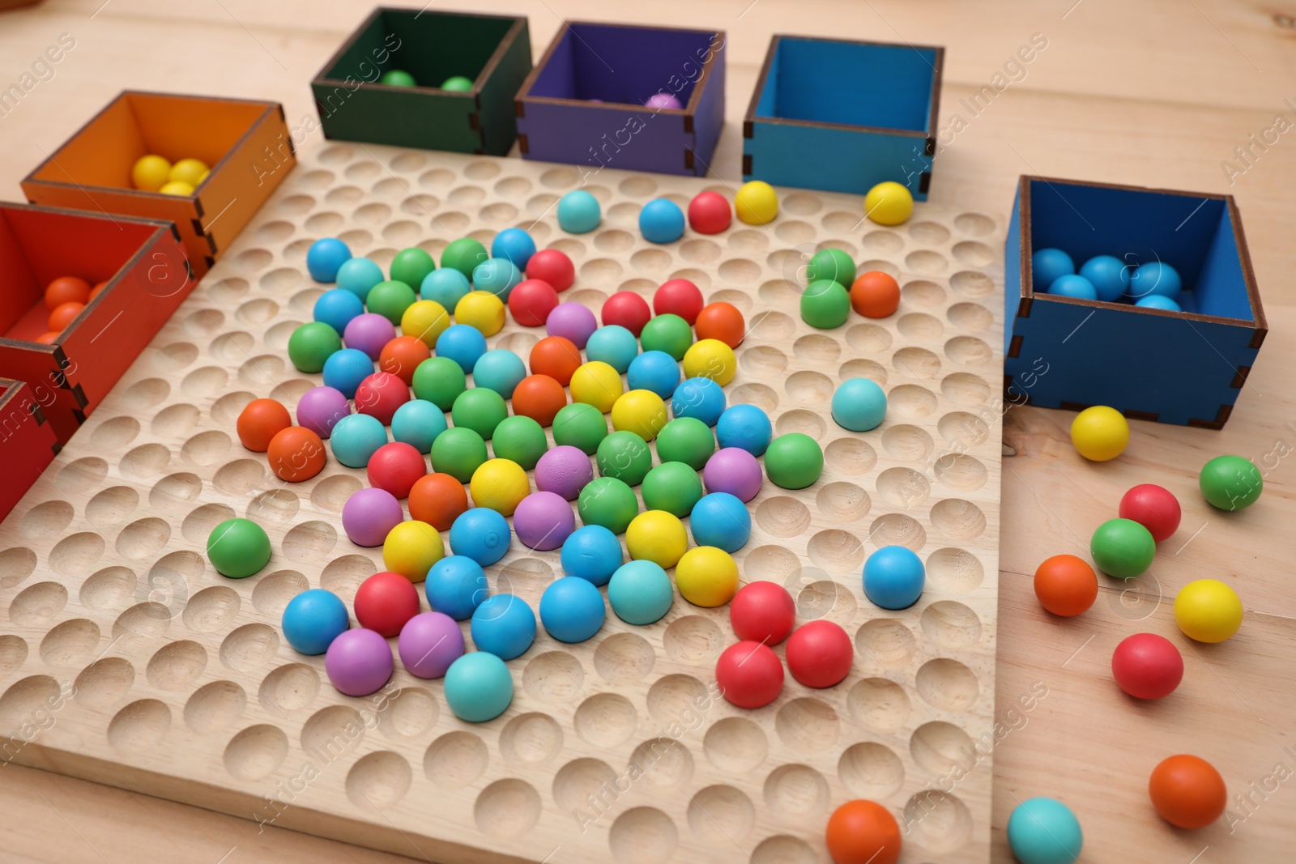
Operator: Give me the depth of the orange wooden box at (175, 138).
Robot: 16.8 inches
Operator: In terms of distance to the camera, which is greater: the purple wooden box at (616, 95) or the blue wooden box at (1123, 332)?
Robot: The purple wooden box
Operator: what depth is the spot at pixel (1221, 611) at
Robot: 12.4 inches
Operator: Which is farther away in this picture, the spot at pixel (562, 328) or the spot at pixel (408, 687)?
Robot: The spot at pixel (562, 328)
Operator: How far off is the spot at pixel (826, 60) from whoever took this picture?
Robot: 16.7 inches
Operator: how far is the orange wooden box at (175, 138) from the purple wooden box at (616, 95) in real life
Robot: 5.0 inches
